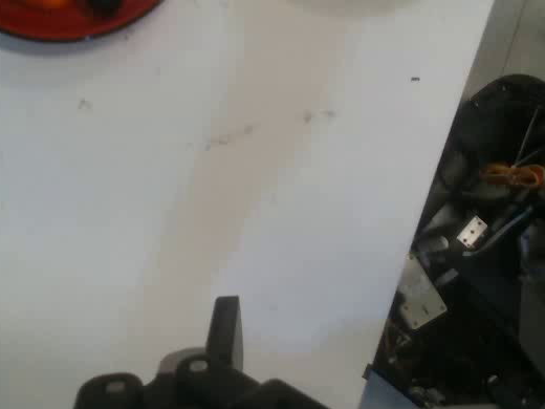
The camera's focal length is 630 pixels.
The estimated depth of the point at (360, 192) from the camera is 57.6 cm.
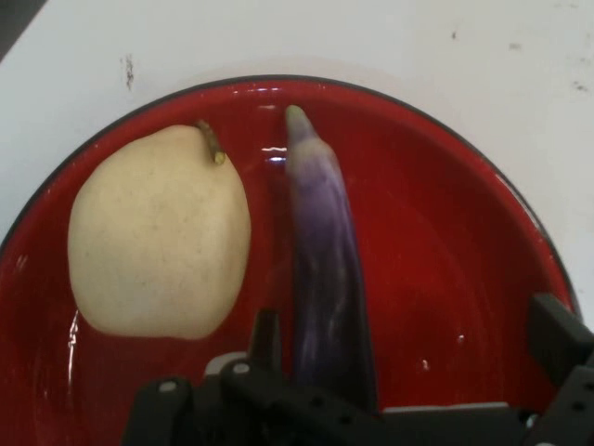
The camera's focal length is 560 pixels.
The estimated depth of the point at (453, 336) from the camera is 24.8 cm.
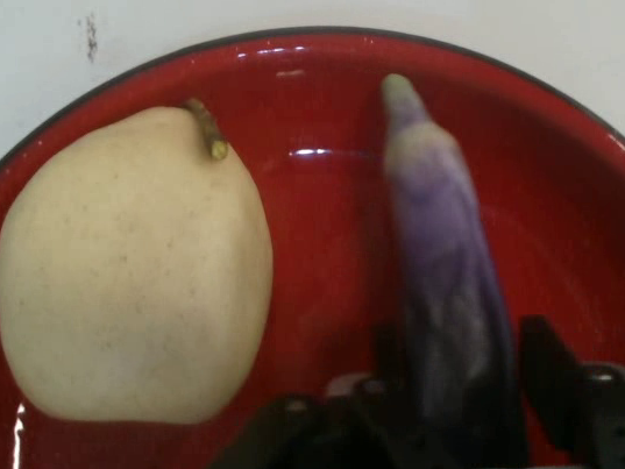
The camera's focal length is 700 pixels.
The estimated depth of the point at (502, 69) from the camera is 20.5 cm.
